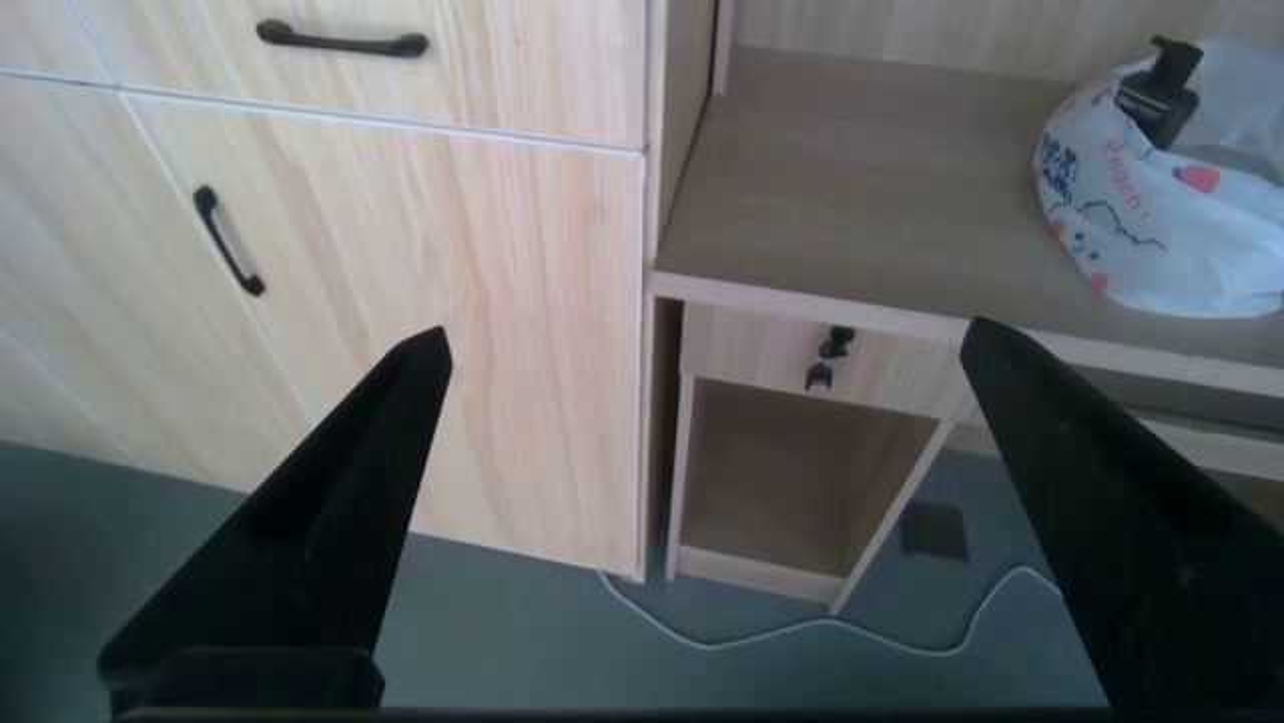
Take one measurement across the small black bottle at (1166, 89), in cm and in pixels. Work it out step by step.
Physical size ≈ 5.3 cm
Endpoints: (1143, 72), (1195, 110)
Size in the image = √((1195 − 1143)² + (110 − 72)²) = 64 px
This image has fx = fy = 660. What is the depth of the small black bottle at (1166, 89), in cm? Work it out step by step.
Distance = focal length × physical size ÷ size in the image = 660 × 5.3 ÷ 64 = 54.7 cm
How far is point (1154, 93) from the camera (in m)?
0.57
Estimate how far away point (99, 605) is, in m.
1.00
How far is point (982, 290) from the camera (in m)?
0.54
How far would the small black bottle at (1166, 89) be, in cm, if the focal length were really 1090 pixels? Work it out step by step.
Distance = focal length × physical size ÷ size in the image = 1090 × 5.3 ÷ 64 = 90.3 cm
